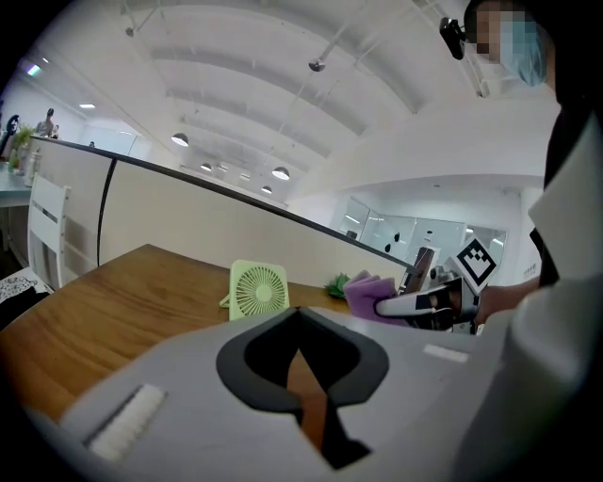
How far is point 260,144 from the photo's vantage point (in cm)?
407.3

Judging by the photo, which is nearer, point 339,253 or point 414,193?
point 339,253

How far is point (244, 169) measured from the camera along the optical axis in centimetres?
527.3

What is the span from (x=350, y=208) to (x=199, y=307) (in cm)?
425.9

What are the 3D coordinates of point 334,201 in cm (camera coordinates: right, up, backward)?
(95.7, 105.8, -383.8)

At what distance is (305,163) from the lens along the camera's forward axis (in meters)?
4.546

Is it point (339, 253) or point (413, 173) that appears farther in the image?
point (413, 173)

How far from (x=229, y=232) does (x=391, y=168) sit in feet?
8.791

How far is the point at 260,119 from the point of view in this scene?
3.104 m

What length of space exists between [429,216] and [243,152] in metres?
6.257

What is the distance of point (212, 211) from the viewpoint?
0.444m

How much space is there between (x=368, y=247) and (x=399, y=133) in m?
2.699

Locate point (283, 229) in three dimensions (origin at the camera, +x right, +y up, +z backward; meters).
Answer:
(-0.065, 0.041, -0.549)

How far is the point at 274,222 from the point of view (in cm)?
53.2

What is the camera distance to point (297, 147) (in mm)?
3904

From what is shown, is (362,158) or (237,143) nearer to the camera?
(362,158)

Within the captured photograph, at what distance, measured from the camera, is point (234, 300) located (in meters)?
0.227

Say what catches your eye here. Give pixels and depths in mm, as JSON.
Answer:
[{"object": "fan", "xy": [258, 290], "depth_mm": 264}]
